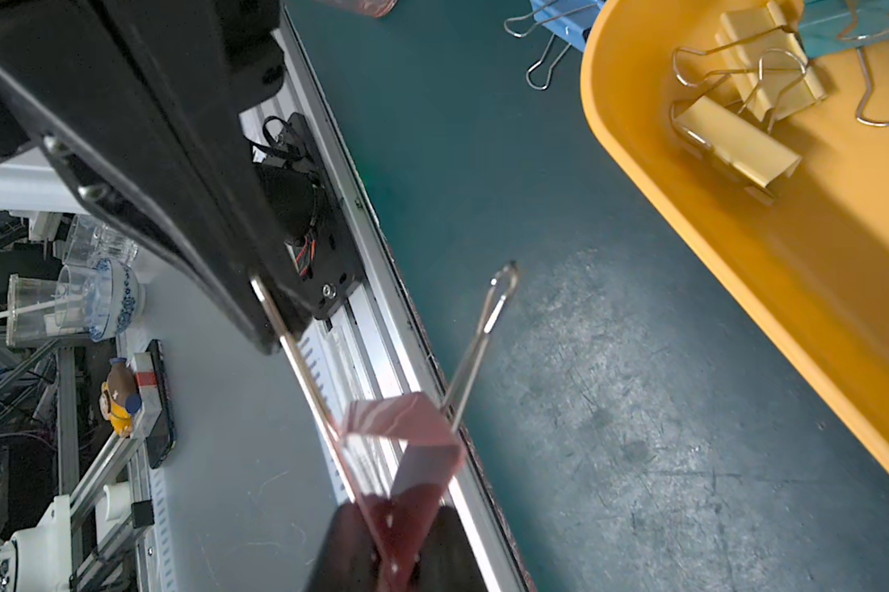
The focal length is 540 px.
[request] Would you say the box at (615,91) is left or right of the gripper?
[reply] right
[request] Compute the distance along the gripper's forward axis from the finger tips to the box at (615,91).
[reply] 196mm
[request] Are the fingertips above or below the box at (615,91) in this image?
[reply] below
